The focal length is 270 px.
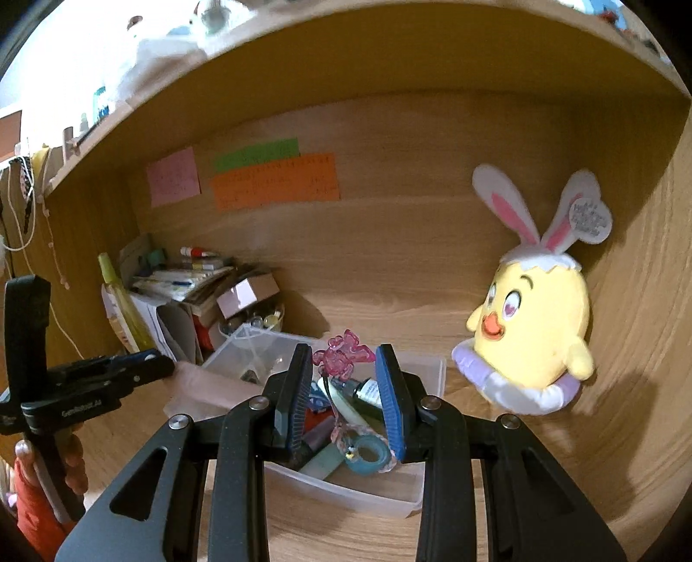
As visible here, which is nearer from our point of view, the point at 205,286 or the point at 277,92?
the point at 277,92

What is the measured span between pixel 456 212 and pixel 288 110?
0.25 metres

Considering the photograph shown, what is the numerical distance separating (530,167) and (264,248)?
1.297 ft

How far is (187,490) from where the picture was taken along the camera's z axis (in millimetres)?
45

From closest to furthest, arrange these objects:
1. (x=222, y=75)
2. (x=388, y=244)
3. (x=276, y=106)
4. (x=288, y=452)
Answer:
(x=288, y=452), (x=222, y=75), (x=276, y=106), (x=388, y=244)

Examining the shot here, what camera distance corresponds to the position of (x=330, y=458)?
0.23m

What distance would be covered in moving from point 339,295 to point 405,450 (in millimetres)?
348

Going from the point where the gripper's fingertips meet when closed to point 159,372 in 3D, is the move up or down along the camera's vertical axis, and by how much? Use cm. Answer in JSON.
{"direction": "down", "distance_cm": 3.2}

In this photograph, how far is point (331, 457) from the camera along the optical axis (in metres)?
0.23

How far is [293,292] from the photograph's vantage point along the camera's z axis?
42.8 centimetres

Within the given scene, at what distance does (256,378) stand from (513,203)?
378 mm

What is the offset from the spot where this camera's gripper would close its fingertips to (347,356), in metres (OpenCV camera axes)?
(0.002, -0.002, 0.001)

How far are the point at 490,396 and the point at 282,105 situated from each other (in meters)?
0.39

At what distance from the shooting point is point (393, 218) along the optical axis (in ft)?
1.09

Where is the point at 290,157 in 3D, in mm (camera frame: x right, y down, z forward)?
(-67, -175, 325)

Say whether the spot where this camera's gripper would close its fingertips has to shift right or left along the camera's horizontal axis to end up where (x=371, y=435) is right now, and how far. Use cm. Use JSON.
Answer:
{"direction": "right", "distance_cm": 2.9}

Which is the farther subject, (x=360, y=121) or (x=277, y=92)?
(x=360, y=121)

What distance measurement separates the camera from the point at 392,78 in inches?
7.94

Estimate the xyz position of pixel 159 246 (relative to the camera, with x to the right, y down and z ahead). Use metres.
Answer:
(-0.380, -0.087, 0.464)

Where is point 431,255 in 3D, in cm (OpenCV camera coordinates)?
(12.1, -4.2, 34.0)

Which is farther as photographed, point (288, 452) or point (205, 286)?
point (205, 286)

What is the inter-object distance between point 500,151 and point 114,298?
1.862ft

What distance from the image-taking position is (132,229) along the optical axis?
0.45 metres

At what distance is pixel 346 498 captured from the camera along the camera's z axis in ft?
0.55

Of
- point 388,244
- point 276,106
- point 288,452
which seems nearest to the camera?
point 288,452

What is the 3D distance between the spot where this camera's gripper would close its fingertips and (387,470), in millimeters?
172

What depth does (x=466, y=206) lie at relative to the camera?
29.5cm
